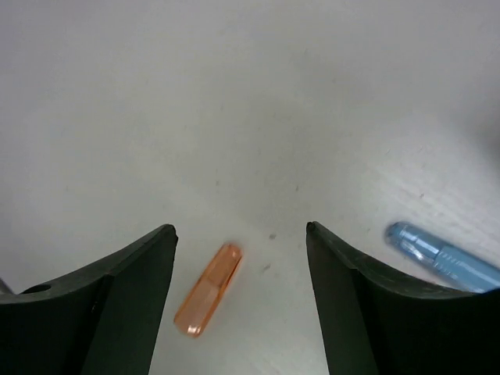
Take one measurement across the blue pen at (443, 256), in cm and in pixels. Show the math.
Physical size: about 2.6 cm
Edges: (435, 273), (450, 244)
Apparent size = sqrt((450 - 435)^2 + (273 - 244)^2) = 33 px
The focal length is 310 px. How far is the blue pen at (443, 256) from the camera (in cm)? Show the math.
Depth = focal length * physical size / apparent size = 310 * 2.6 / 33 = 24.4 cm
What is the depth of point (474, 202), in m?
0.242
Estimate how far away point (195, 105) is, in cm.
30.6
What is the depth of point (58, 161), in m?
0.327
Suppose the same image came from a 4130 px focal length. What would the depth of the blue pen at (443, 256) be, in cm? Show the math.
Depth = focal length * physical size / apparent size = 4130 * 2.6 / 33 = 325.4 cm
